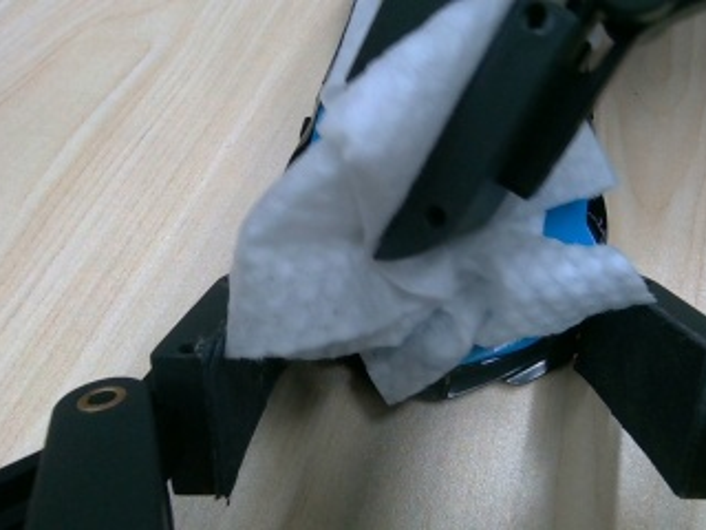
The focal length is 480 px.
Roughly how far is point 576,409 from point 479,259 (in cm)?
4.7

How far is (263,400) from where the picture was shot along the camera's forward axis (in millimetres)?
87

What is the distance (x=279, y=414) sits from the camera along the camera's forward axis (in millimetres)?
102

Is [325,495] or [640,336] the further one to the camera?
[325,495]

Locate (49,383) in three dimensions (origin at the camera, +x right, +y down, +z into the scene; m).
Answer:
(-0.066, 0.026, 0.109)

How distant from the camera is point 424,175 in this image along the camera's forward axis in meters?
0.063

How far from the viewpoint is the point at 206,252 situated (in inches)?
4.82

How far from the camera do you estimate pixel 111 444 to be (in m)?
0.053

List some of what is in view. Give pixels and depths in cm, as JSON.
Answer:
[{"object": "crumpled white wipe", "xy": [362, 266], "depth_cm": 7.0}]

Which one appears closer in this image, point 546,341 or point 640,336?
point 640,336

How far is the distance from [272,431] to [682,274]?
0.335 feet

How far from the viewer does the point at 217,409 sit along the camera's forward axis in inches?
2.60

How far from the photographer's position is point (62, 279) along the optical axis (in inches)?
4.78

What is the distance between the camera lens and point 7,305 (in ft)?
0.390

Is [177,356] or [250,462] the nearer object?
[177,356]

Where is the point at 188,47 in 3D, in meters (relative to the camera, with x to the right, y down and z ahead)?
(-0.054, -0.072, 0.161)

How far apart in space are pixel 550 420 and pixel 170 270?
0.308 feet

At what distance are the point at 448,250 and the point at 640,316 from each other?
0.102ft
